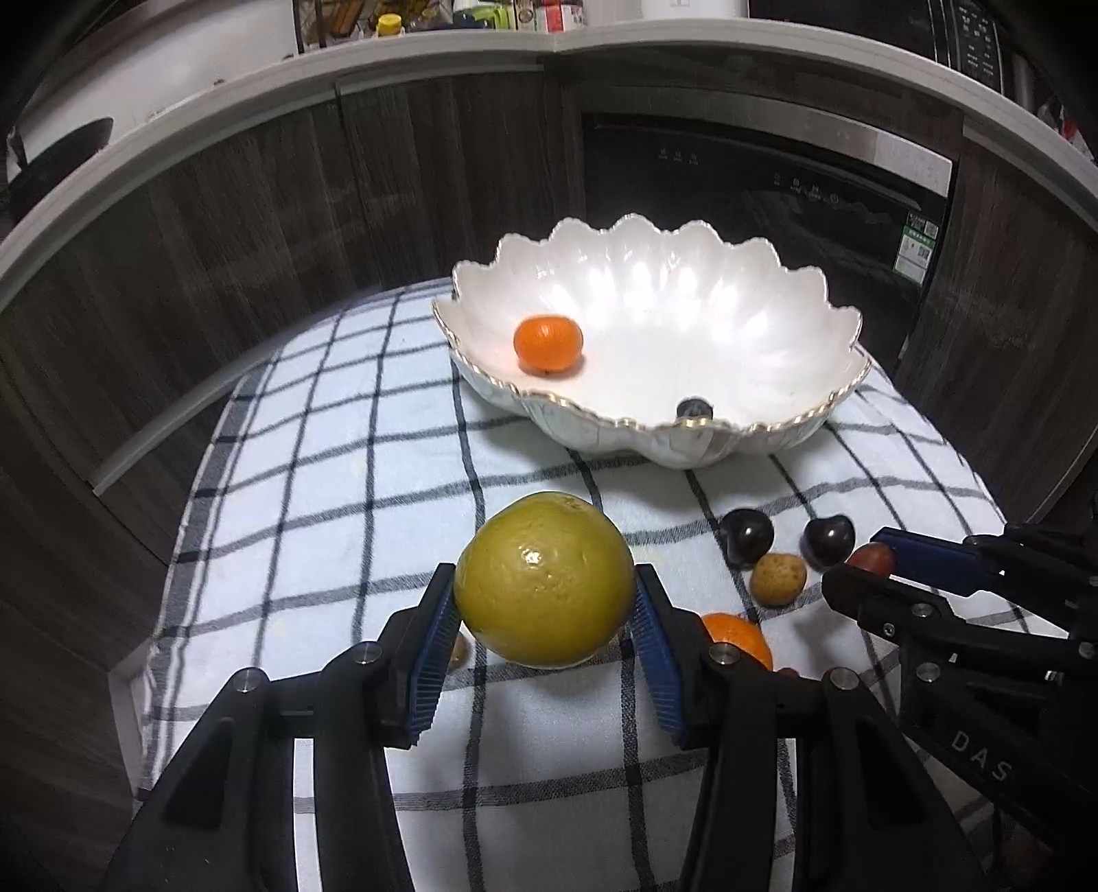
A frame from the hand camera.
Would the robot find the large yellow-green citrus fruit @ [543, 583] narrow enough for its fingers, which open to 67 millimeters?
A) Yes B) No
A)
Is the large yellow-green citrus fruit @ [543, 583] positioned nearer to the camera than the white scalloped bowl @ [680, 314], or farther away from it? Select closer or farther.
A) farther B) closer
B)
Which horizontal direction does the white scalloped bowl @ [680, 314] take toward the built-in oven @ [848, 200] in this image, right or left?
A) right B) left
A)
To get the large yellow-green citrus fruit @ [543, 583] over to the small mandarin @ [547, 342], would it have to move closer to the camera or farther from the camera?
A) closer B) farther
B)
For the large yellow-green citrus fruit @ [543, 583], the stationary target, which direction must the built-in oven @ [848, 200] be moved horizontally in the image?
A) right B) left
B)
